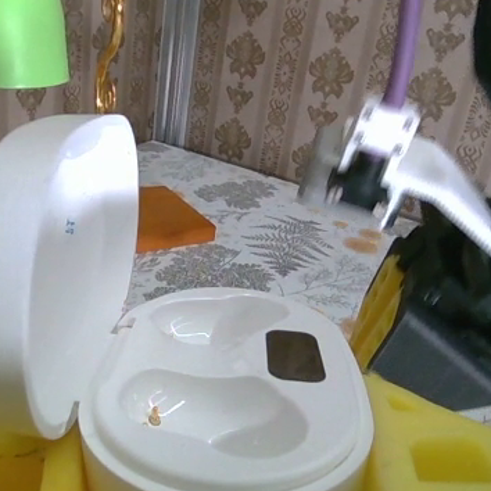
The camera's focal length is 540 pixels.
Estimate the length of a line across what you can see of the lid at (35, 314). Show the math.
Real span ≈ 3.8 cm
Edges: (18, 432), (65, 115)
Apparent span = √((65 − 18)² + (432 − 115)²) = 320 px
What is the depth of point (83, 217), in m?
0.09
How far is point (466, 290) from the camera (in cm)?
20.6
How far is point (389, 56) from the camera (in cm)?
73.3
